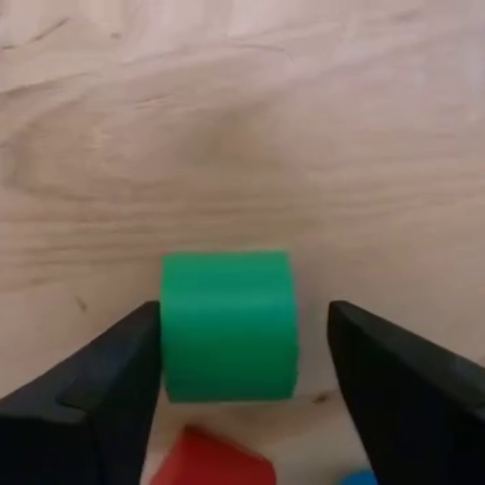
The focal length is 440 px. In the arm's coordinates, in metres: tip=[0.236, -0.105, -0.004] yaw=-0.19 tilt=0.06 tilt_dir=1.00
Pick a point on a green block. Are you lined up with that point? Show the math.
Green block: pixel (169, 338)
Going straight down, the gripper lands at: (241, 323)
Gap right in the image ≈ -0.018 m
Gap up in the image ≈ 0.004 m
Image right, in the arm's axes = (cos(yaw), sin(yaw)) = (cos(-0.19), sin(-0.19)) = (0.982, -0.189)
Image up, in the arm's axes = (-sin(yaw), cos(yaw)) = (0.189, 0.982)
Move = gap right · image right + gap up · image up = -0.018 · (0.982, -0.189) + 0.004 · (0.189, 0.982) = (-0.017, 0.007) m
Goal = tip + move = (0.236, -0.105) + (-0.017, 0.007) = (0.219, -0.098) m
Distance to move = √((-0.017)² + 0.007²) = 0.018 m
Lined up (within 0.02 m)? 0.018 < 0.02, so yes
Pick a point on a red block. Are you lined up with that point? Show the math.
Red block: pixel (212, 464)
Going straight down, the gripper lands at: (241, 323)
Gap right in the image ≈ -0.008 m
Gap up in the image ≈ -0.040 m
Image right, in the arm's axes = (cos(yaw), sin(yaw)) = (cos(-0.19), sin(-0.19)) = (0.982, -0.189)
Image up, in the arm's axes = (-sin(yaw), cos(yaw)) = (0.189, 0.982)
Move = gap right · image right + gap up · image up = -0.008 · (0.982, -0.189) + (-0.040) · (0.189, 0.982) = (-0.015, -0.038) m
Goal = tip + move = (0.236, -0.105) + (-0.015, -0.038) = (0.221, -0.143) m
Distance to move = √((-0.015)² + (-0.038)²) = 0.041 m
Lined up (within 0.02 m)? 0.041 ≥ 0.02, so no
